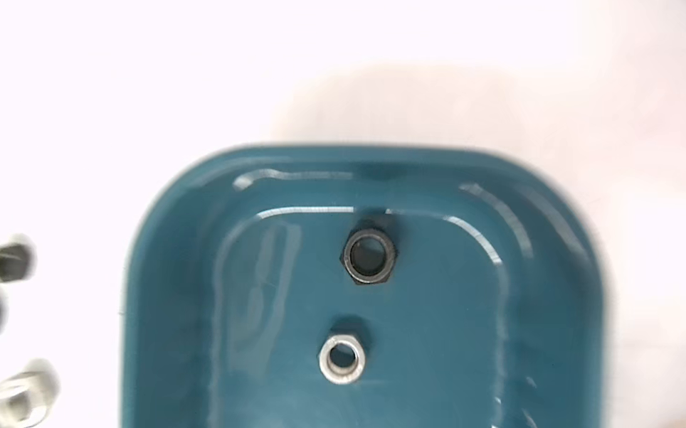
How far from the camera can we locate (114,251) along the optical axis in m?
0.235

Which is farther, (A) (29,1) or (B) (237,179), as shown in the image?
(A) (29,1)

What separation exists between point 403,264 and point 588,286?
0.081m

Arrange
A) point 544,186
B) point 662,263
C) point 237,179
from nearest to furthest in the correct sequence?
point 544,186
point 237,179
point 662,263

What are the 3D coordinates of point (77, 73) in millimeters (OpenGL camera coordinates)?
(-133, 65, -241)

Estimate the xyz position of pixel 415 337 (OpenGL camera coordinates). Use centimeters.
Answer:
(3.3, -5.4, -21.9)

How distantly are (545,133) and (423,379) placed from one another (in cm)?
11.8

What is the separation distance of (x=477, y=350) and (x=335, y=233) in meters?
0.082

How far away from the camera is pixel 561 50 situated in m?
0.225

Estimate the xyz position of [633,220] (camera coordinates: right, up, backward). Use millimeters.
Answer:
(129, -4, -217)

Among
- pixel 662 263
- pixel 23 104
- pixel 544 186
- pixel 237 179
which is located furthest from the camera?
pixel 23 104

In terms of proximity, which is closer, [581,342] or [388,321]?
[581,342]

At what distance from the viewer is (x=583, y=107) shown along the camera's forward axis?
22.3 centimetres

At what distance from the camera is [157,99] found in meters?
0.237

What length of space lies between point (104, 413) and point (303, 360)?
10.5 cm

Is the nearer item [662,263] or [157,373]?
[157,373]

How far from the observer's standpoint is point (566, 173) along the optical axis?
0.725ft

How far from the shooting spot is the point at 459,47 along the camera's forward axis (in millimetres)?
229

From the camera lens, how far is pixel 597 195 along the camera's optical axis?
219 millimetres

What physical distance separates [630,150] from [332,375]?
0.535 feet

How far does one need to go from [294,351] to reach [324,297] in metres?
0.028

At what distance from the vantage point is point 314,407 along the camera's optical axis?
0.727 feet

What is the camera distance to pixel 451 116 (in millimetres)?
227
